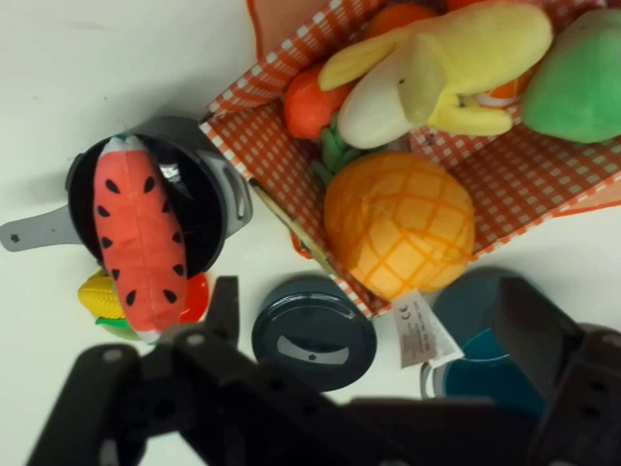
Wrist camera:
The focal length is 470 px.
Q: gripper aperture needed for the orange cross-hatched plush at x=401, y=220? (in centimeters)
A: around 8.9 centimeters
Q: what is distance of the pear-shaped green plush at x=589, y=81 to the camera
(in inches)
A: around 10.1 inches
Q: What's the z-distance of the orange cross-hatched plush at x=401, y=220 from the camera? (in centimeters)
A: around 26.1 centimeters
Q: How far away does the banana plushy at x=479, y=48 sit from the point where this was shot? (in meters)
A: around 0.250 meters
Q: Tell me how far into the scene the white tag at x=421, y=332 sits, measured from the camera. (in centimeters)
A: around 25.9 centimeters
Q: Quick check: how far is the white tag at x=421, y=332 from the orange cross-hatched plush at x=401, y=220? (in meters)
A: around 0.062 meters
